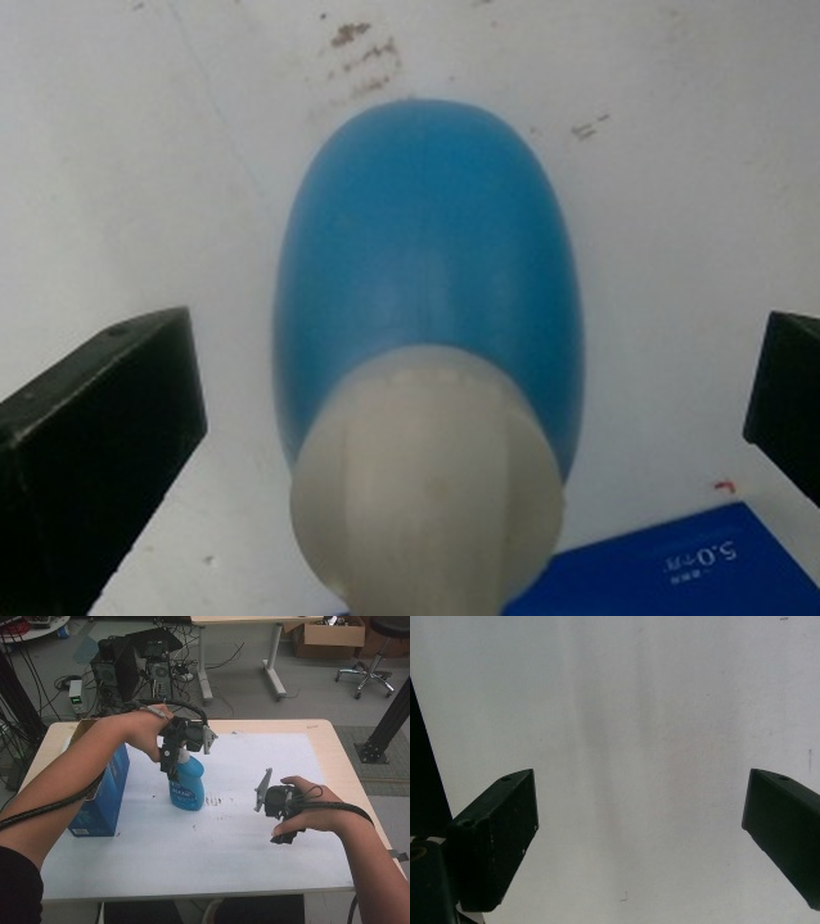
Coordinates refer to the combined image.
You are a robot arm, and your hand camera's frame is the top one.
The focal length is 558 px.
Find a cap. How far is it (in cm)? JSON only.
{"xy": [426, 486], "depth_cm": 5.8}
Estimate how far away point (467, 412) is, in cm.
6.2
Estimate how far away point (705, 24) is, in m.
0.22
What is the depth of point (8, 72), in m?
0.23
